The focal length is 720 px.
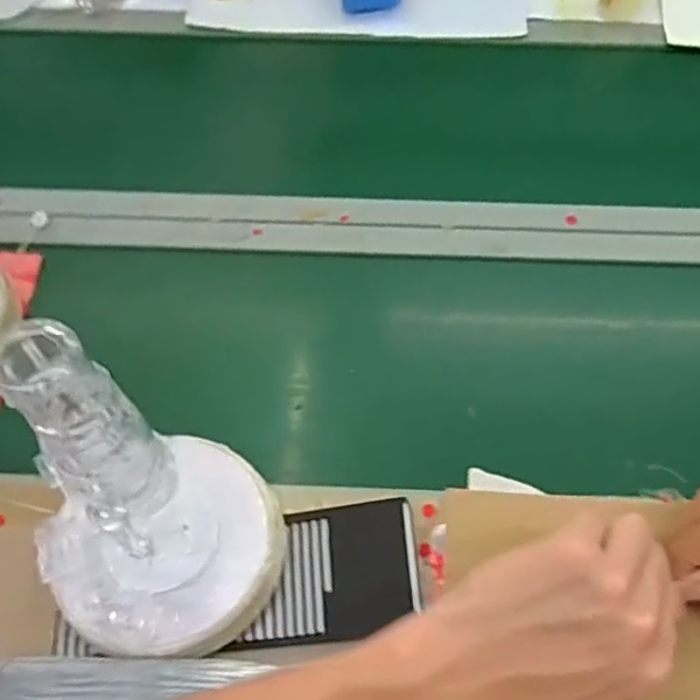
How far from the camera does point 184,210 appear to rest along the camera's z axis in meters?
0.929

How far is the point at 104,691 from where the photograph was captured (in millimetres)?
580

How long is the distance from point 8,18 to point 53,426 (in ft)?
3.039

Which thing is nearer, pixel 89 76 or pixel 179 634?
pixel 179 634

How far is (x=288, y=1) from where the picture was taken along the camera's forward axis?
1.133 m

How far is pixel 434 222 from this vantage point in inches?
35.38

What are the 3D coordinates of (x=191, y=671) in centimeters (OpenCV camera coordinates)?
(-13.3, 27.2, 58.5)

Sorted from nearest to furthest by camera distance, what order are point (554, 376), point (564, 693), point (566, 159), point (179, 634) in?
point (564, 693) < point (179, 634) < point (554, 376) < point (566, 159)

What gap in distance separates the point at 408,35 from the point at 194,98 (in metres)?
0.457

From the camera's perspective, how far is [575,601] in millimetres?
268

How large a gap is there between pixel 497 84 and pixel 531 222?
1.141ft

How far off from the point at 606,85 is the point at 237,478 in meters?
0.808

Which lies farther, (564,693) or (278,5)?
(278,5)

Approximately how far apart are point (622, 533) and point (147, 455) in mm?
325

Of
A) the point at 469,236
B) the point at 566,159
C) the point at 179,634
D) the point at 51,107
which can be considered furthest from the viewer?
the point at 51,107

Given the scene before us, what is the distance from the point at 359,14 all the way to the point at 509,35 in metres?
0.229

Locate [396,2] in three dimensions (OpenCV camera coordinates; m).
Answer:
(0.070, -0.507, 1.107)

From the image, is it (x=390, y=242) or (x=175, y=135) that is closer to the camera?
(x=390, y=242)

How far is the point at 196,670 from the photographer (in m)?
0.587

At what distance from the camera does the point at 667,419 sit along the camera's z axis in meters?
0.888

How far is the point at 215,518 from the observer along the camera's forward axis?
2.155ft

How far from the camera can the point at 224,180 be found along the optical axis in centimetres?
146.9

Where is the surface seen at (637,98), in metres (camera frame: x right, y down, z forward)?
(0.421, -0.362, 1.067)
